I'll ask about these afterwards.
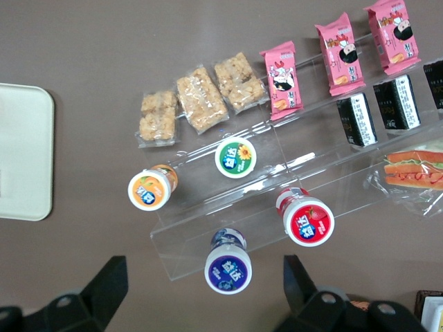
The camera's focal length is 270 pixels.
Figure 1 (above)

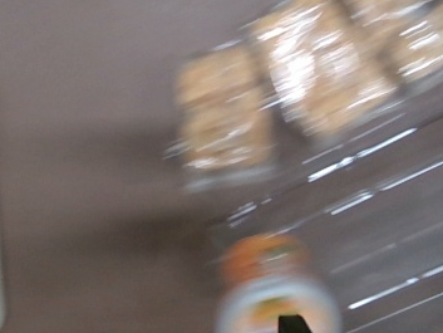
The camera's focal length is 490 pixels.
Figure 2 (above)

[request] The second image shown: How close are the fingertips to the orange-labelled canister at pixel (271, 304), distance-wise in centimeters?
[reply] That's about 13.0 centimeters.
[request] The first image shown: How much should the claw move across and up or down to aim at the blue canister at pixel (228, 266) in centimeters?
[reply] Correction is 1.4 centimeters to the right and 8.0 centimeters down.
